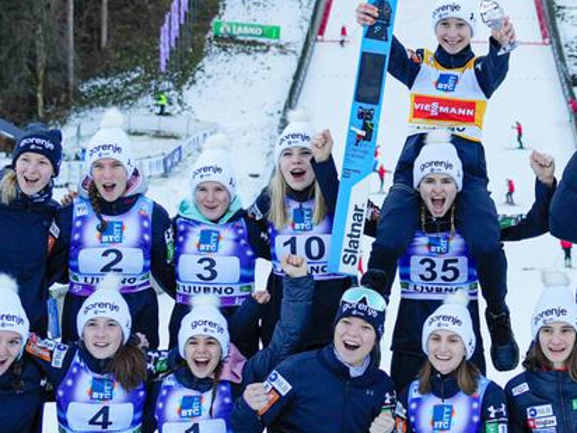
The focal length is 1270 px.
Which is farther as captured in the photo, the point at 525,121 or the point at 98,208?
the point at 525,121

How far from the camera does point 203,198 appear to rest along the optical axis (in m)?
6.36

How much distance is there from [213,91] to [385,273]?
32.1 m

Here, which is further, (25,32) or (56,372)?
(25,32)

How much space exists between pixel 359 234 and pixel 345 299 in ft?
5.95

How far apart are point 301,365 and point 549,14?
3607cm

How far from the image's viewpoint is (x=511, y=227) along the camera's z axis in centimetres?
666

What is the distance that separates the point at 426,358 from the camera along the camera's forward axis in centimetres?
580

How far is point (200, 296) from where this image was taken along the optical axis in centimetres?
608

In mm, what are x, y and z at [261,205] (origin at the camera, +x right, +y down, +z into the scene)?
(-136, -60, 6690)

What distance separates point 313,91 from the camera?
35998mm

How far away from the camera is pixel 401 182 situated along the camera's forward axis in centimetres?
635

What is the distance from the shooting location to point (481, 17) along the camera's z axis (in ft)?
22.6

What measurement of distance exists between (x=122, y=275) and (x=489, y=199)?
186 cm

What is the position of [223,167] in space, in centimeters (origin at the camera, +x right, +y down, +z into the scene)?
(-32, -25, 650)

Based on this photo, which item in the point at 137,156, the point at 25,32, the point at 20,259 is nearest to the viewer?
the point at 20,259

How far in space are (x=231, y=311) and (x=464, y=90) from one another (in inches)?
69.3

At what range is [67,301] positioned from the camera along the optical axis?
21.6 ft

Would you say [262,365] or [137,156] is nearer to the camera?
[262,365]

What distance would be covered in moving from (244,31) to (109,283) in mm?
35553

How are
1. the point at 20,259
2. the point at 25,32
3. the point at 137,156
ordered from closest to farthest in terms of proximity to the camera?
1. the point at 20,259
2. the point at 137,156
3. the point at 25,32

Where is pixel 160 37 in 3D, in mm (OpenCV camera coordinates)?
(-4106, -5825, 41915)

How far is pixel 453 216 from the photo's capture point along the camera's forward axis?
6254 millimetres
